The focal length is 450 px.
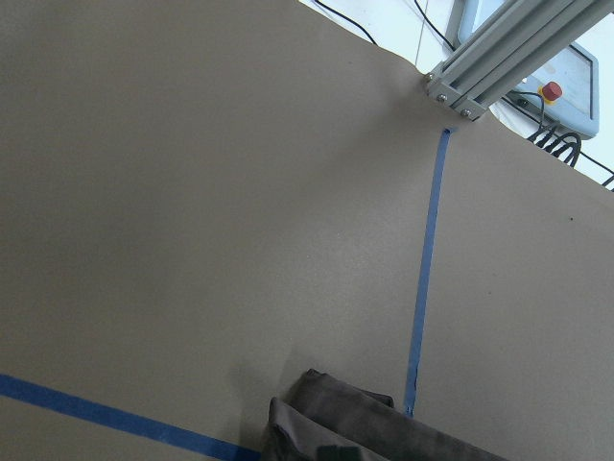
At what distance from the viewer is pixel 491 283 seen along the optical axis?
0.42 metres

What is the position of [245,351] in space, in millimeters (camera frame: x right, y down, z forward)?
(-42, 80, 303)

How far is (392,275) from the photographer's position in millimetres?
377

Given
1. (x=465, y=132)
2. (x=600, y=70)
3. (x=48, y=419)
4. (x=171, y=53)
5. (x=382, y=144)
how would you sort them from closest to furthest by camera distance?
(x=48, y=419) → (x=171, y=53) → (x=382, y=144) → (x=465, y=132) → (x=600, y=70)

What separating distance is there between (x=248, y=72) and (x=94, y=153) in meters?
0.15

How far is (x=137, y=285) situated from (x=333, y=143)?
0.21 m

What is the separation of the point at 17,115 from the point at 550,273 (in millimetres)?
489

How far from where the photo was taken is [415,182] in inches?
16.77

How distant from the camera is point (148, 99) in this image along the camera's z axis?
33.9 centimetres

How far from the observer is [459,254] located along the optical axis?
16.41 inches

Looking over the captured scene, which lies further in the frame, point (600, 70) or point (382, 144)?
point (600, 70)

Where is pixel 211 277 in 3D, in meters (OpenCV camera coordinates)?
(-0.067, 0.031, 0.311)

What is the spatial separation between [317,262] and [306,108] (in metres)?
0.14

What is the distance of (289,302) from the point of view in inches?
12.94

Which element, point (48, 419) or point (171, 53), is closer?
point (48, 419)

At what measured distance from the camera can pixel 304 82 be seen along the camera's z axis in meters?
0.41

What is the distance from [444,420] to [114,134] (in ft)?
1.08

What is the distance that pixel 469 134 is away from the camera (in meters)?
0.48

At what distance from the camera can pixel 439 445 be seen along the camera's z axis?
33.6 cm

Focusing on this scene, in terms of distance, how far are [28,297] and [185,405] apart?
11.3 cm

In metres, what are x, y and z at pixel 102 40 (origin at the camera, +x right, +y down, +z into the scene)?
(-0.157, -0.147, 0.340)

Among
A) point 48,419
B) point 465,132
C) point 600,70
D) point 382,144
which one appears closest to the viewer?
point 48,419
